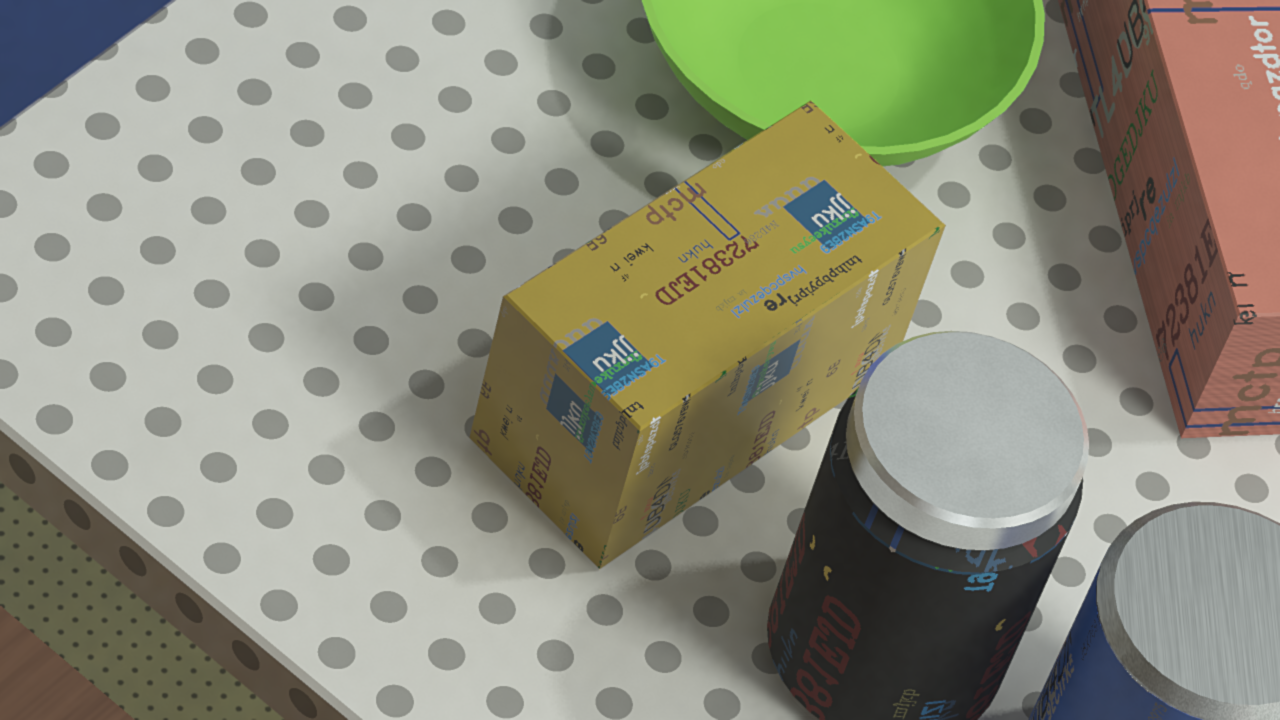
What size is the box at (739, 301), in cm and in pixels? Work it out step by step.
Real size ~ 15.1 cm
Opposite edges: (499, 468), (905, 188)
Apparent size = sqrt((905 - 499)**2 + (468 - 188)**2) = 493 px
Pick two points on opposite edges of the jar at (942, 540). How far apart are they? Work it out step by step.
Real size ~ 7.2 cm
Opposite edges: (810, 494), (1048, 578)
Apparent size = sqrt((1048 - 810)**2 + (578 - 494)**2) = 252 px
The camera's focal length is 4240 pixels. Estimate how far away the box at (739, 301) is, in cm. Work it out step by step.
Distance from the camera = focal length * real size / apparent size = 4240 * 15.1 / 493 = 129.9 cm
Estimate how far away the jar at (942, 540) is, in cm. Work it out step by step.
Distance from the camera = focal length * real size / apparent size = 4240 * 7.2 / 252 = 121.1 cm
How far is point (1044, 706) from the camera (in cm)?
123.0
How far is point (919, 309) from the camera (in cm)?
136.8
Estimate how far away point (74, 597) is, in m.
2.077
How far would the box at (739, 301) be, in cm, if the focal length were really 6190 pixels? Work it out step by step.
Distance from the camera = focal length * real size / apparent size = 6190 * 15.1 / 493 = 189.6 cm
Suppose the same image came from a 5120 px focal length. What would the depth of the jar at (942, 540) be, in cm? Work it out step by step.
Distance from the camera = focal length * real size / apparent size = 5120 * 7.2 / 252 = 146.3 cm
